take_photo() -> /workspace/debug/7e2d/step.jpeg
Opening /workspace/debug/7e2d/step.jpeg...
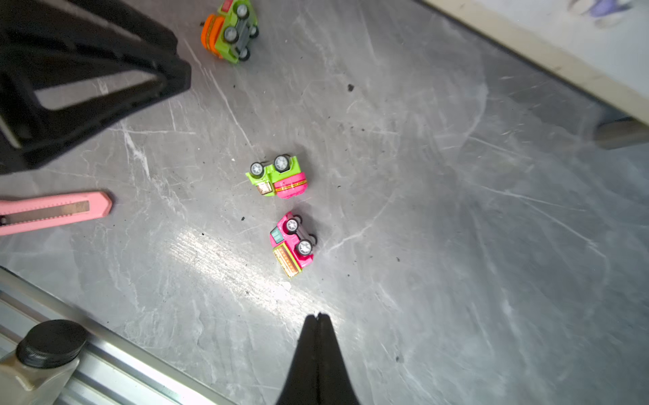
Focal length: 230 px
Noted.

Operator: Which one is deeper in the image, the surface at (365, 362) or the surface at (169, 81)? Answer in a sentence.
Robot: The surface at (365, 362) is farther.
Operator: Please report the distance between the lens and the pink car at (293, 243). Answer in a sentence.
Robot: The depth is 0.200m.
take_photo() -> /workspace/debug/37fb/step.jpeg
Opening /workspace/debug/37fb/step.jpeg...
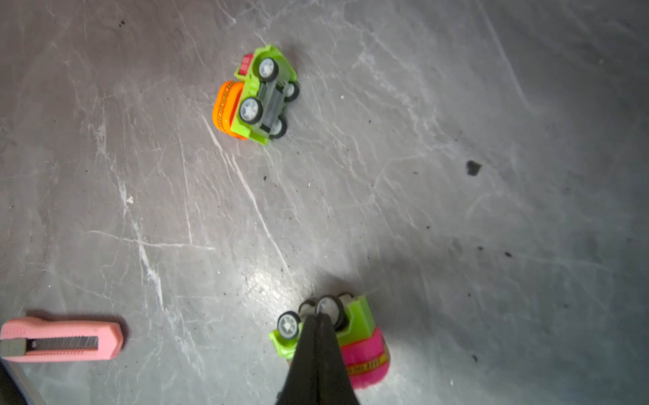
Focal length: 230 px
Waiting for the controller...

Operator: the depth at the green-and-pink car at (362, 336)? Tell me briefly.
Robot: Looks like 0.101m.
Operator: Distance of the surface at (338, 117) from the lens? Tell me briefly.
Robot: Roughly 0.135m.
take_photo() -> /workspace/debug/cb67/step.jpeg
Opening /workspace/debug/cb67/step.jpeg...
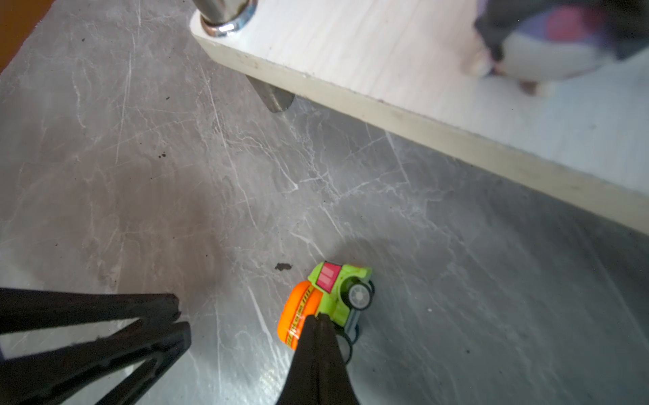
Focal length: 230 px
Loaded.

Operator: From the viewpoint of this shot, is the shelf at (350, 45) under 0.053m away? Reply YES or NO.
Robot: NO
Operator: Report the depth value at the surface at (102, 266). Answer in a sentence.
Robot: I'd estimate 0.174m.
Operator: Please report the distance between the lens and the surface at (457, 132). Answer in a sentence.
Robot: It's 0.073m away.
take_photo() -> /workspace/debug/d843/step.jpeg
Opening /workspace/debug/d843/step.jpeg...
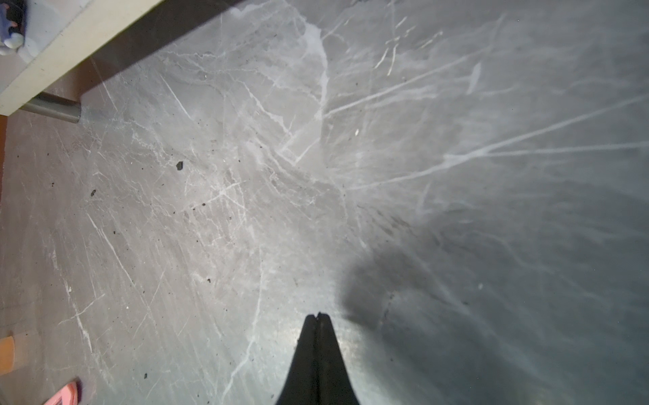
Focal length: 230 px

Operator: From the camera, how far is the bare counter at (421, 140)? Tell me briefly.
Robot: Estimated at 0.097m.
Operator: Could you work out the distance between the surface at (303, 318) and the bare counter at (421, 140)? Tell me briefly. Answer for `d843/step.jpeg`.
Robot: About 0.099m apart.
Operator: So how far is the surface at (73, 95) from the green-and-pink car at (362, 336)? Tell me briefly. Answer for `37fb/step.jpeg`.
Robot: About 0.316m.
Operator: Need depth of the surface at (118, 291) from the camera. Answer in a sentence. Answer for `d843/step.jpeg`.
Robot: The surface at (118, 291) sits about 0.211m away.
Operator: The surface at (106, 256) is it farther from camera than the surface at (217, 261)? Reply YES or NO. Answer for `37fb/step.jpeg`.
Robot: YES
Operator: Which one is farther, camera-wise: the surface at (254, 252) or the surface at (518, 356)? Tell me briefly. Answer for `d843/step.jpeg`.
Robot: The surface at (254, 252).
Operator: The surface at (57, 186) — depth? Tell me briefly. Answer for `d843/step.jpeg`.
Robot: 0.306m, roughly.
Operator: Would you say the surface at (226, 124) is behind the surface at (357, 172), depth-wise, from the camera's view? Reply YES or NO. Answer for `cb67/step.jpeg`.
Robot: YES
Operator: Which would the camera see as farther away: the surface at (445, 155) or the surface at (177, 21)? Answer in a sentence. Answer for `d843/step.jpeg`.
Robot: My answer is the surface at (177, 21).
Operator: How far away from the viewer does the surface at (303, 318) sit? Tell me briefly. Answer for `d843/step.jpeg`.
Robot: Maybe 0.119m.
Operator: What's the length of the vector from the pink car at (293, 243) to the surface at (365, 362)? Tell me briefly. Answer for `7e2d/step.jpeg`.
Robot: Around 0.136m.
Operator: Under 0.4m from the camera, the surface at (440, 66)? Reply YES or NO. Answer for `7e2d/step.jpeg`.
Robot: YES
